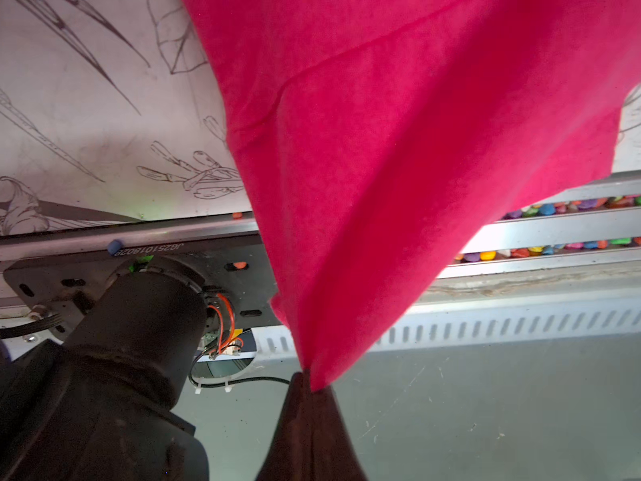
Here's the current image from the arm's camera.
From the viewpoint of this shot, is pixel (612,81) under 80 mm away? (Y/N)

N.

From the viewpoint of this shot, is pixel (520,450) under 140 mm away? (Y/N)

N.

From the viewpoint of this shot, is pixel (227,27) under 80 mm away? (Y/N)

N.

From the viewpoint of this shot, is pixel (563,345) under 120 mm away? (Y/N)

N.

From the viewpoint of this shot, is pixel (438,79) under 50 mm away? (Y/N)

N.

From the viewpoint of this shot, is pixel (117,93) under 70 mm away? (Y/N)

N.

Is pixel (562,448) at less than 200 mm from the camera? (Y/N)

N.

